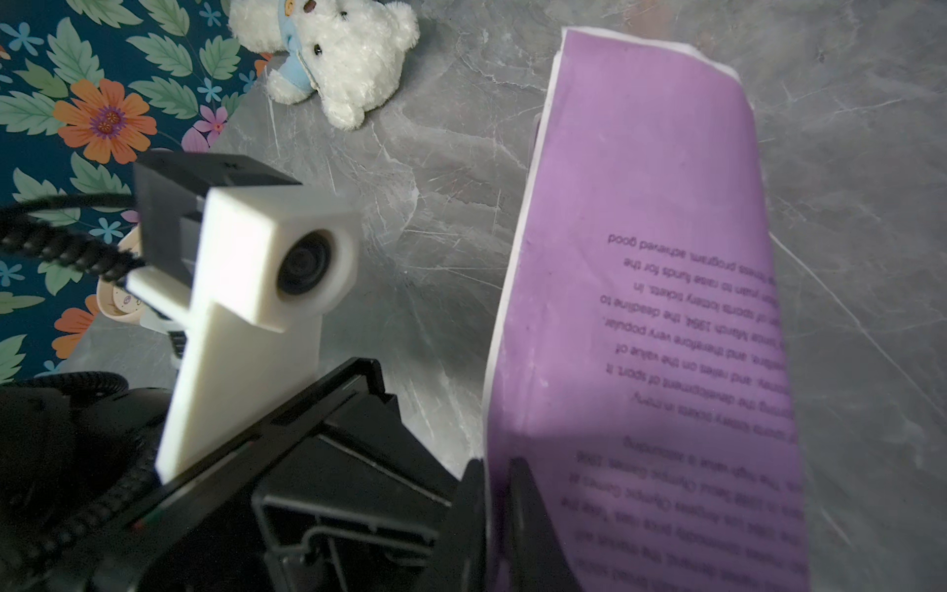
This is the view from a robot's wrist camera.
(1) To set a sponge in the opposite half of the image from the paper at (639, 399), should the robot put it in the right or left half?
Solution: left
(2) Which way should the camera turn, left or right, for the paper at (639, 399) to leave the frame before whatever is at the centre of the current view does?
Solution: left
